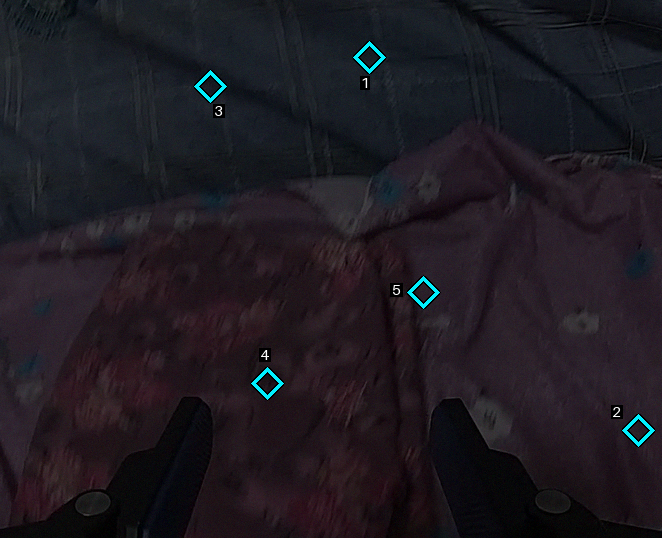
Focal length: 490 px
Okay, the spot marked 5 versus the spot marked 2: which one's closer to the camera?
spot marked 2
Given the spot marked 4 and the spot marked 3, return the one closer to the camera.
spot marked 4
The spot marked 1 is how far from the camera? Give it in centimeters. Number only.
38.9
